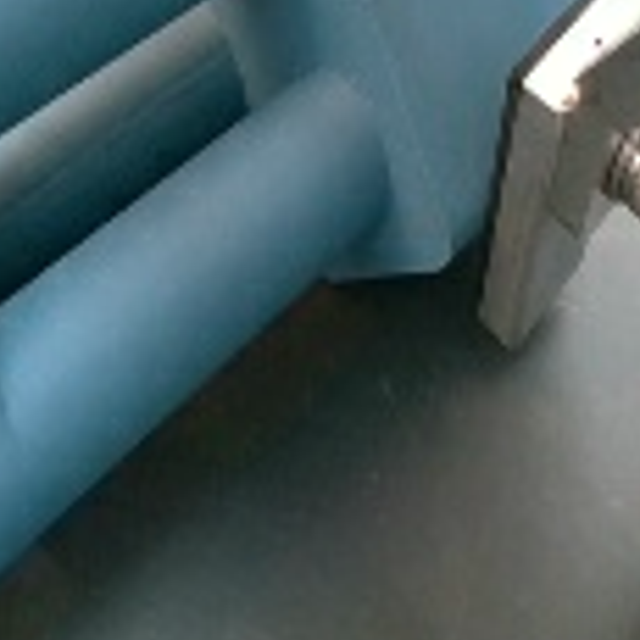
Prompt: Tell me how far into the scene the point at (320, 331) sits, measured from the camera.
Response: about 13.6 cm

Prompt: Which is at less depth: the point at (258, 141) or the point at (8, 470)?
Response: the point at (8, 470)

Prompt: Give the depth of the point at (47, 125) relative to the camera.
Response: about 12.7 cm

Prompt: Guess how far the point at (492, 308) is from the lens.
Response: about 12.9 cm

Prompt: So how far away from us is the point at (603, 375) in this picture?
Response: about 13.5 cm

